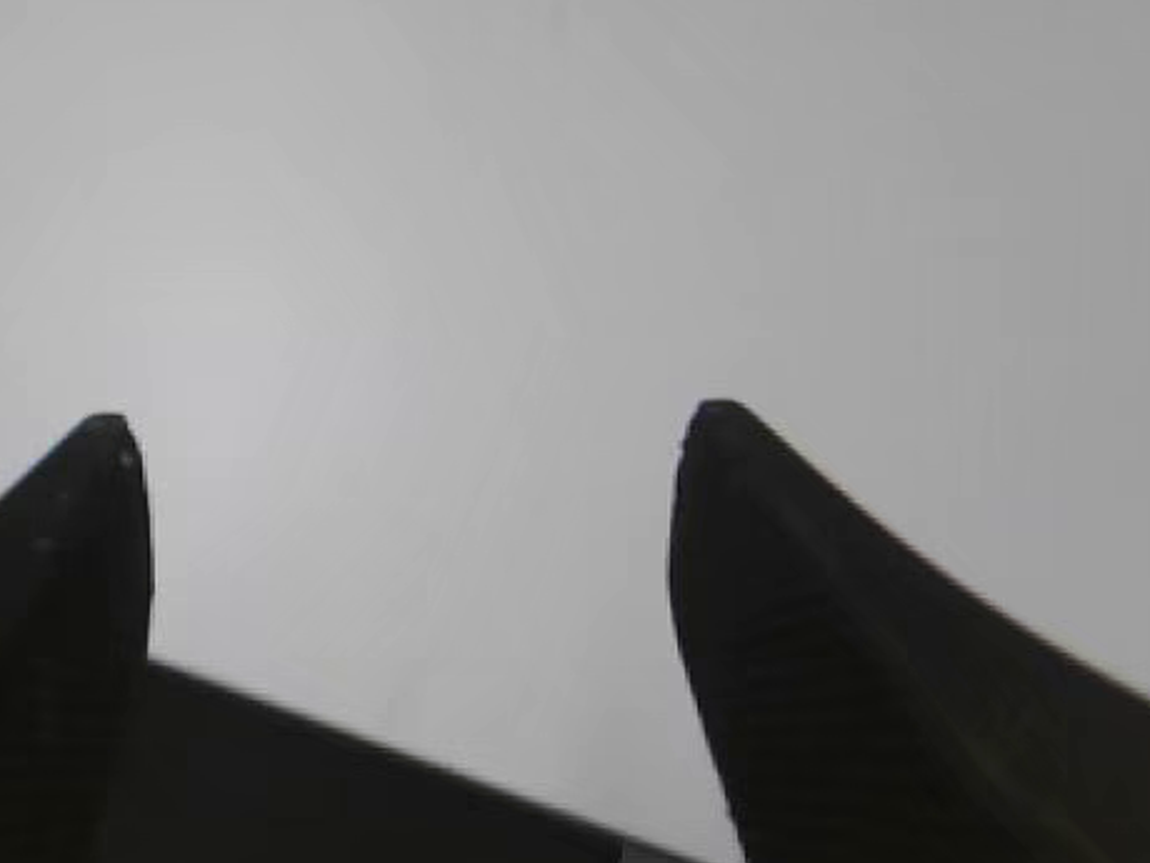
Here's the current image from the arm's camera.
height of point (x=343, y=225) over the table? 0mm
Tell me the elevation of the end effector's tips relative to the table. 215mm
